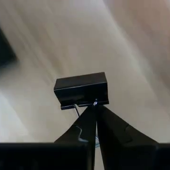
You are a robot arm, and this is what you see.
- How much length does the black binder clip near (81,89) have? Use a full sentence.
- In real life, the black binder clip near (81,89) is about 3.4 centimeters long.
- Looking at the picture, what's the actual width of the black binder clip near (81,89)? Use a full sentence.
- Side to side, the width of the black binder clip near (81,89) is about 2.1 centimeters.
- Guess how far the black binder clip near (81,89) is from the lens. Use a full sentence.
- Looking through the camera, the black binder clip near (81,89) is about 9.8 centimeters away.
